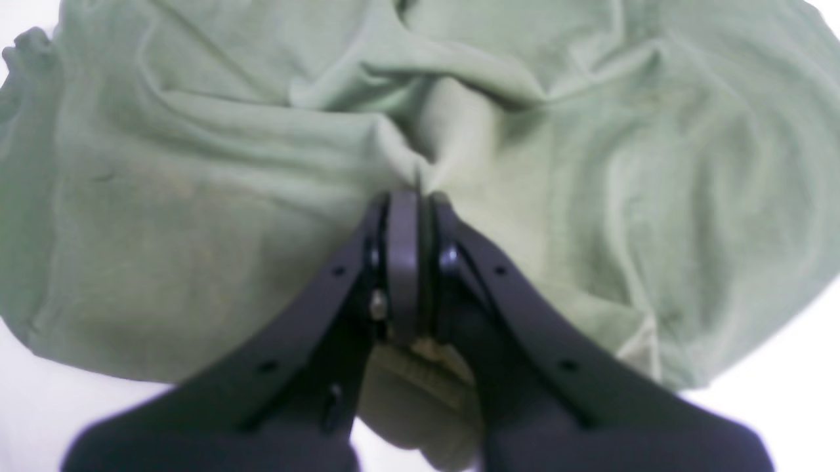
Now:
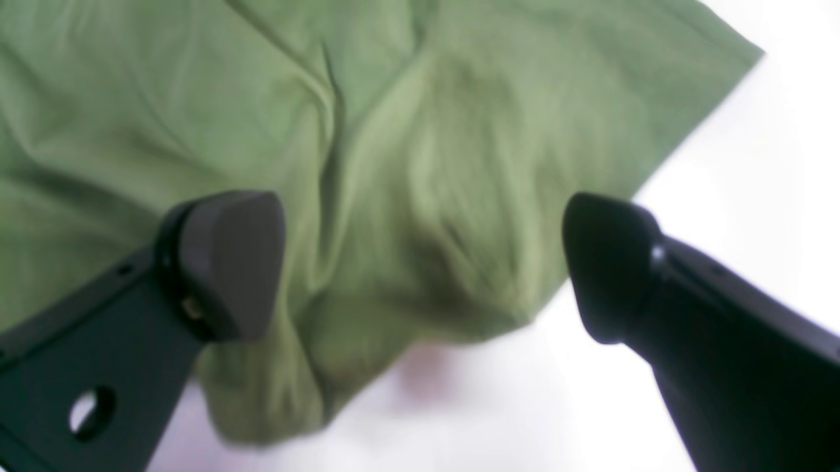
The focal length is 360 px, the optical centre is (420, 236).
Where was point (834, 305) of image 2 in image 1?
out of view
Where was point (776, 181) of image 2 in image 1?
out of view
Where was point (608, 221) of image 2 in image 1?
on the gripper
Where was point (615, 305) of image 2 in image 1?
on the gripper
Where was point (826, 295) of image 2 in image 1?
out of view
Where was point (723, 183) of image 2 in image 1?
out of view
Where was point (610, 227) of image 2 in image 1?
on the gripper
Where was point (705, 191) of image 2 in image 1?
out of view
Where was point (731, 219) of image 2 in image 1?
out of view
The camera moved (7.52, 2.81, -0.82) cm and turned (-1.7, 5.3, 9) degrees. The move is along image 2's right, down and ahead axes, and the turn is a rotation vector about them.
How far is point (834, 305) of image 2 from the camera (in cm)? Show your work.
In image 1: out of view, so can't triangulate
Depth ≈ 18.6 cm
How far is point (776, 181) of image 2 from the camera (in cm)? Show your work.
In image 1: out of view, so can't triangulate
Depth ≈ 19.6 cm
